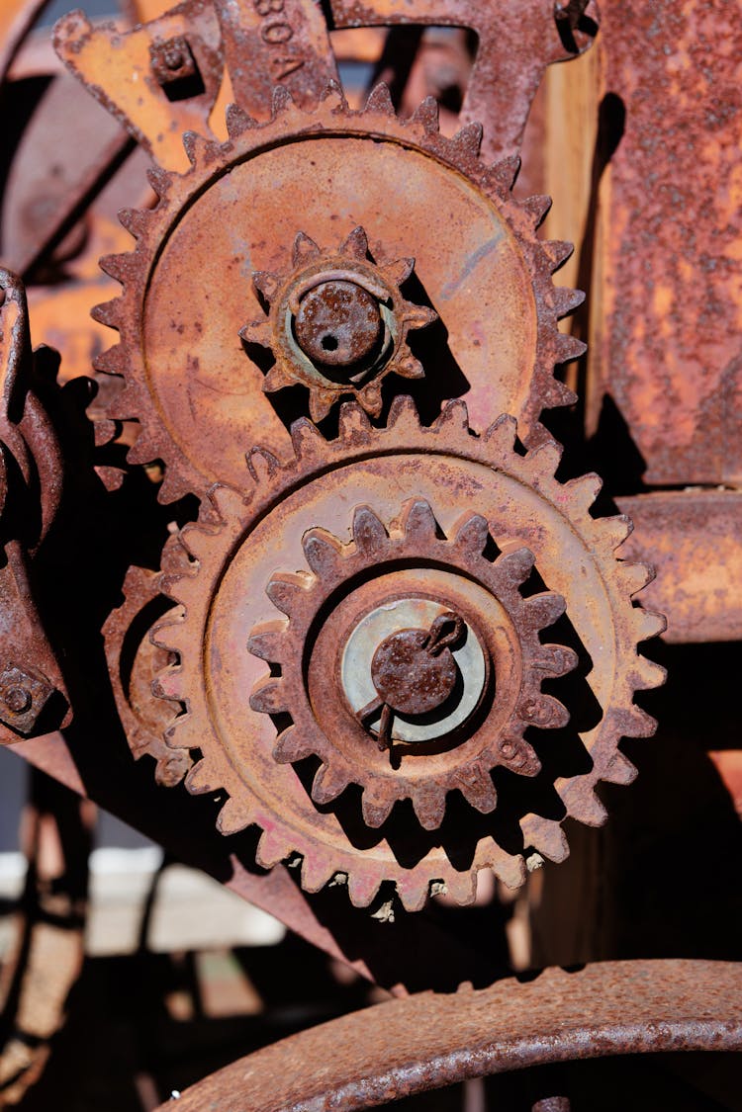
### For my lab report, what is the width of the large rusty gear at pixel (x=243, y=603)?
About 0.228 m.

